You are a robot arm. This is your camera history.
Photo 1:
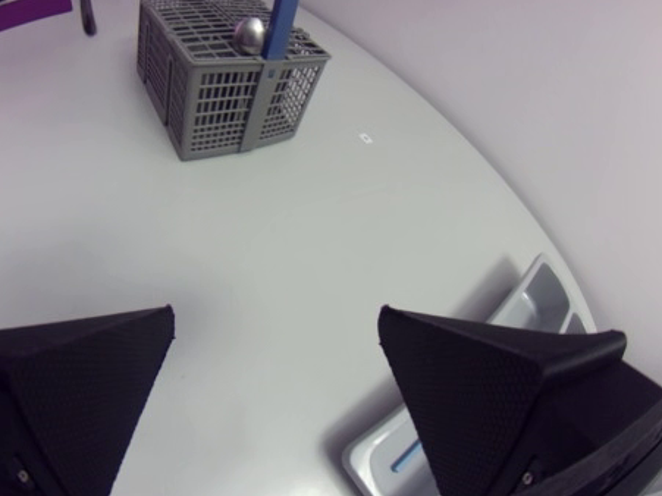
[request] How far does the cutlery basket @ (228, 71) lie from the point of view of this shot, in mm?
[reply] approximately 233 millimeters
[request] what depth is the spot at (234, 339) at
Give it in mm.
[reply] approximately 238 millimeters
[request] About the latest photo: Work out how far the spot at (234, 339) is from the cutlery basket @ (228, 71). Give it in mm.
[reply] approximately 214 millimeters
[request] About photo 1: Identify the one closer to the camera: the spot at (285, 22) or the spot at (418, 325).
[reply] the spot at (418, 325)
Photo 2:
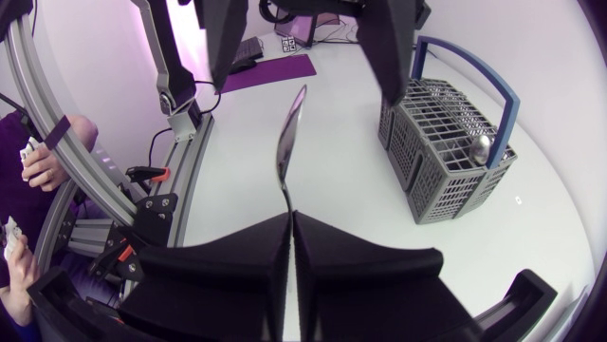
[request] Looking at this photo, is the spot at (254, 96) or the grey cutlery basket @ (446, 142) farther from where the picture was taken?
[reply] the spot at (254, 96)
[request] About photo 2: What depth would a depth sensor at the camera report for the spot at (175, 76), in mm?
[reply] approximately 390 millimeters
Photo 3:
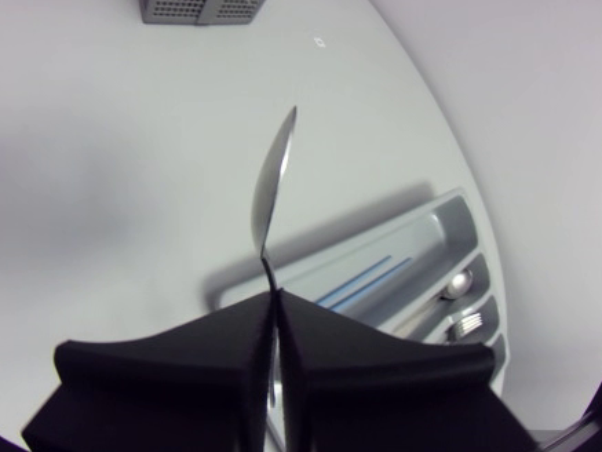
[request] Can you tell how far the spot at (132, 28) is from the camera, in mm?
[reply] approximately 255 millimeters
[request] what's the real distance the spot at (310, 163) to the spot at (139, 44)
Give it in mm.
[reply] approximately 229 millimeters
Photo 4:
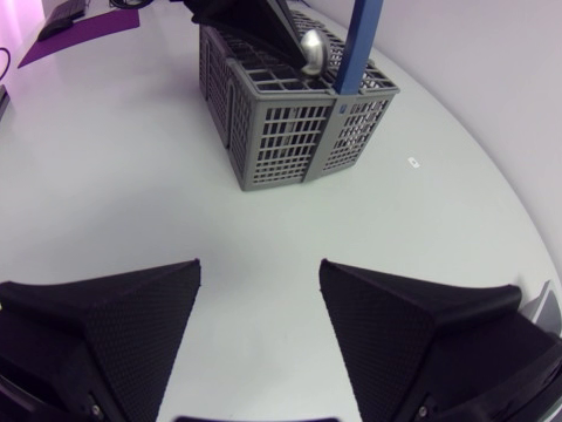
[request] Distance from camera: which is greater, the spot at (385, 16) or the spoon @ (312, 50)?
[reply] the spot at (385, 16)
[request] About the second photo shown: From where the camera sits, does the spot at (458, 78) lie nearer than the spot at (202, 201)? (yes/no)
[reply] no
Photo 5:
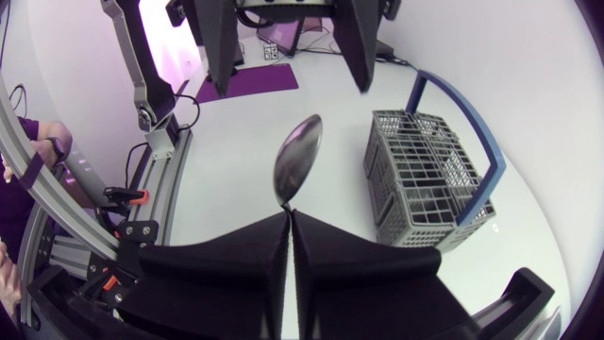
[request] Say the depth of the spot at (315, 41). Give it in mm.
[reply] approximately 1111 millimeters
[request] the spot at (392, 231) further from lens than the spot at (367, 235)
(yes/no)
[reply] no
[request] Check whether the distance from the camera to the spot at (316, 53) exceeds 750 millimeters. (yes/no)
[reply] yes
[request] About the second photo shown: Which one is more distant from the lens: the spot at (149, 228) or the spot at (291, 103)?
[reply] the spot at (291, 103)
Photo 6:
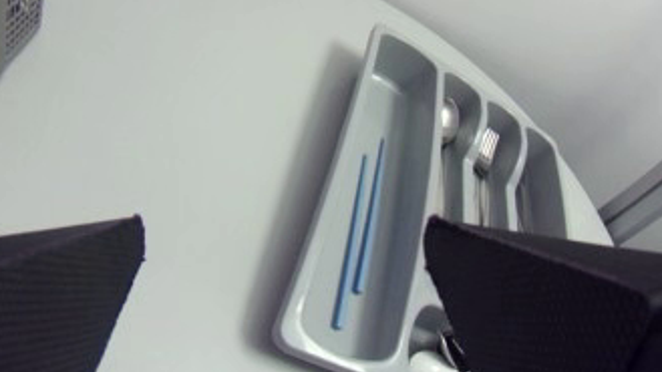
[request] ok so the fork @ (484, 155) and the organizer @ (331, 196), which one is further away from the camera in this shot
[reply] the fork
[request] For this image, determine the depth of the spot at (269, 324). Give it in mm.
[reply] approximately 299 millimeters
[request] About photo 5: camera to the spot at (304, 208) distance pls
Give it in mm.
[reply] approximately 352 millimeters
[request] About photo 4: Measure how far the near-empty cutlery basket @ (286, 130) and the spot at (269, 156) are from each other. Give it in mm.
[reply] approximately 30 millimeters
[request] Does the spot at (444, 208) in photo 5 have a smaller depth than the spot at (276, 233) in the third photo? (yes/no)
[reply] yes
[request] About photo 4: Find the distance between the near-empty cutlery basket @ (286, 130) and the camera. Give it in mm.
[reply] approximately 204 millimeters
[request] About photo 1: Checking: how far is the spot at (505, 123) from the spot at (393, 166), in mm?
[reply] approximately 297 millimeters
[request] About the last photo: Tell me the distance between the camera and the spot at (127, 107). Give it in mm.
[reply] approximately 330 millimeters
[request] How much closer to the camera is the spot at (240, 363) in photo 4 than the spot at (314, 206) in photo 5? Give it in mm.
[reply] 172 millimeters
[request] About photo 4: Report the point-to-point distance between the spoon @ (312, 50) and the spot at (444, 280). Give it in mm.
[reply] approximately 270 millimeters
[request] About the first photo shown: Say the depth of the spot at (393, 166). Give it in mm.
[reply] approximately 434 millimeters
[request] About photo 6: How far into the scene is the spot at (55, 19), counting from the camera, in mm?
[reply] approximately 332 millimeters
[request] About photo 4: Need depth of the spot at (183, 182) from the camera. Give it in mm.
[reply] approximately 258 millimeters
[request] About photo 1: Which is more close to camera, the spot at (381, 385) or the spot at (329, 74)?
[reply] the spot at (381, 385)
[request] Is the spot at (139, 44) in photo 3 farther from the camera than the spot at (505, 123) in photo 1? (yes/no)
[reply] no
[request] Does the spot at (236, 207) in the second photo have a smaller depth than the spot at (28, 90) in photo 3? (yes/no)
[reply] no
